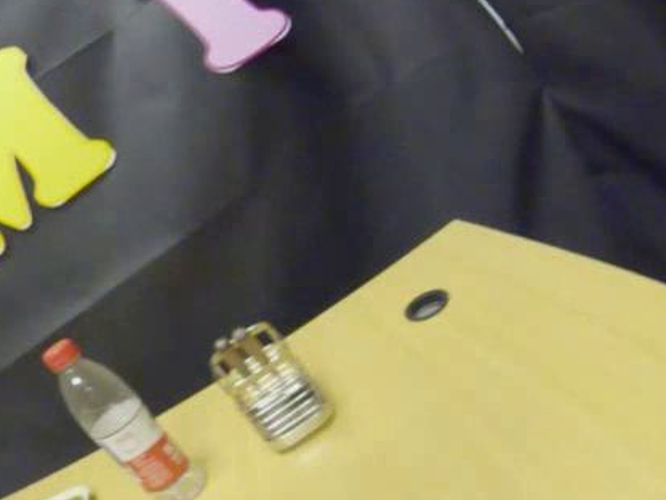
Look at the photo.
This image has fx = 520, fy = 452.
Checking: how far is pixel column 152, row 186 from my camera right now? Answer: Around 78.0 centimeters
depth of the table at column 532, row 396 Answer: Around 38.6 centimeters
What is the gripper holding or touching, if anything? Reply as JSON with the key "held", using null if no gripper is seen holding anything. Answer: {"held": null}
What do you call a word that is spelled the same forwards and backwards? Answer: It is called a palindrome.
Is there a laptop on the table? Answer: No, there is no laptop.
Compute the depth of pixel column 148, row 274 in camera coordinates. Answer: Around 78.9 centimeters
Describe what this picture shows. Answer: A plastic bottle with a red cap and a rack-like container stand on a light wooden table in front of a black backdrop with colourful cut-out shapes on it.
